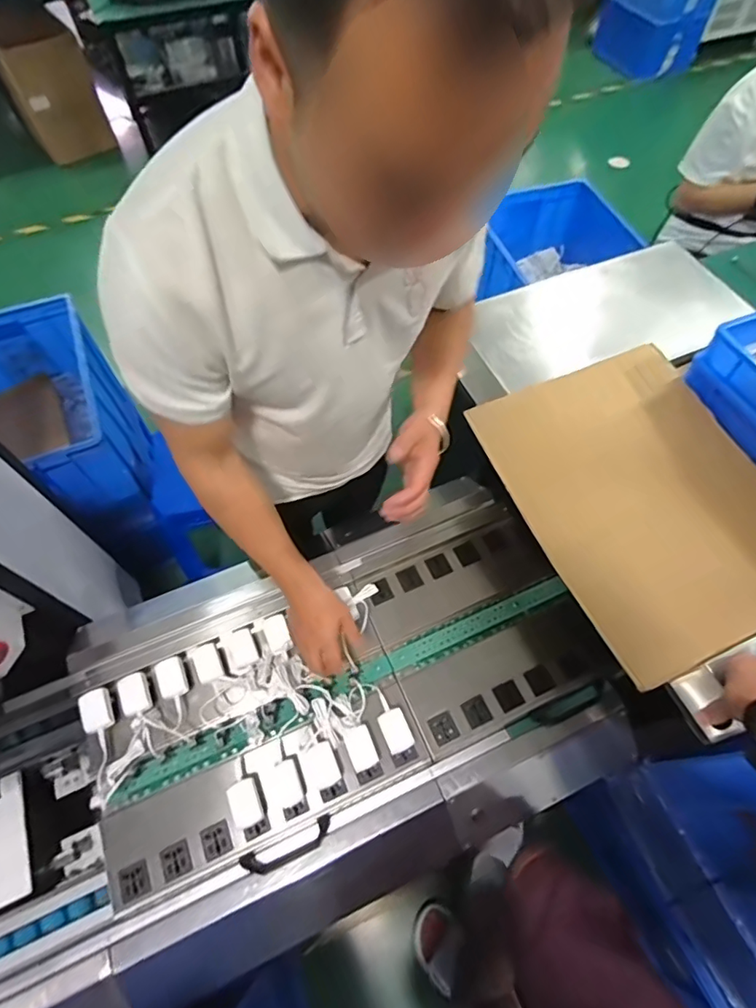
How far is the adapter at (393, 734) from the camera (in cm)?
80.8
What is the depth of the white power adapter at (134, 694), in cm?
82.6
